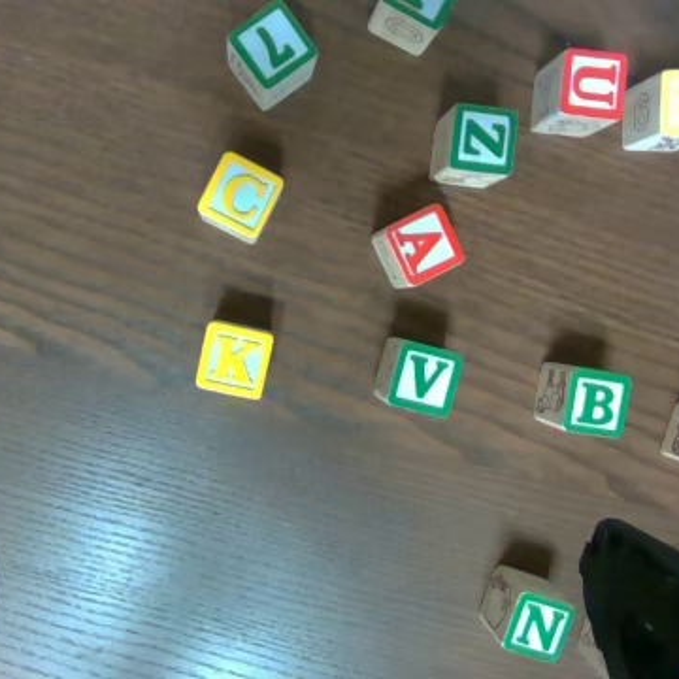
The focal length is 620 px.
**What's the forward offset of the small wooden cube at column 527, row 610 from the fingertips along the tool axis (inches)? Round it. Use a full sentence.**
The small wooden cube at column 527, row 610 lies ahead of the gripper tips, along the gripper axis, by 5 in.

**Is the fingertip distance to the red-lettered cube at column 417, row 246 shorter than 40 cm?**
yes

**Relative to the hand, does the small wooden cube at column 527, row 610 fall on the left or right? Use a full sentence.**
To reach the small wooden cube at column 527, row 610, the hand has to go right.

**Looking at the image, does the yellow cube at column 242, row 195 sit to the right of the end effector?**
no

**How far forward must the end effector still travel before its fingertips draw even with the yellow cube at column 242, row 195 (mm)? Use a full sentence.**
Along the tool axis, the yellow cube at column 242, row 195 sits beyond the tool tip by 200 mm.

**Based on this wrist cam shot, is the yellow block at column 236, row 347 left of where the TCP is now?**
yes

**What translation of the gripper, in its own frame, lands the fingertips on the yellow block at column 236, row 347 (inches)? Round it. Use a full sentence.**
The TCP reaches the yellow block at column 236, row 347 after a tool-frame translation of 1 in to the left, 2 in down and 7 in forward.

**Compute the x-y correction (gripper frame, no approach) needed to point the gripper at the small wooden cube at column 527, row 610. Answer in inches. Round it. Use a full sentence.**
The in-plane displacement from the gripper axis to the small wooden cube at column 527, row 610 amounts to 5 in to the right and 7 in down.

